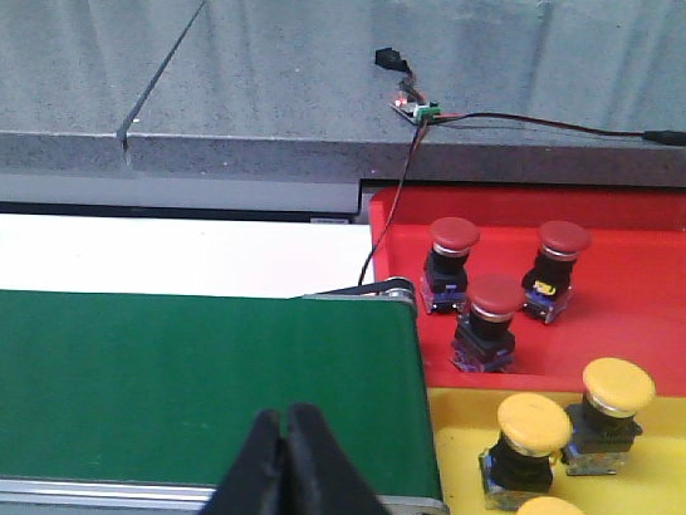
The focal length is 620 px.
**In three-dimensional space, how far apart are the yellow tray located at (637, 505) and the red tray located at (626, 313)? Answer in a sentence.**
The yellow tray located at (637, 505) and the red tray located at (626, 313) are 18.1cm apart.

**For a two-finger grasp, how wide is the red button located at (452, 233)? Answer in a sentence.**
A grasp on the red button located at (452, 233) requires a jaw opening of about 3.5cm.

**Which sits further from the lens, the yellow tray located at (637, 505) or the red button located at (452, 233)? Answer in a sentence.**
For the red button located at (452, 233) versus the yellow tray located at (637, 505), the deeper object is the red button.

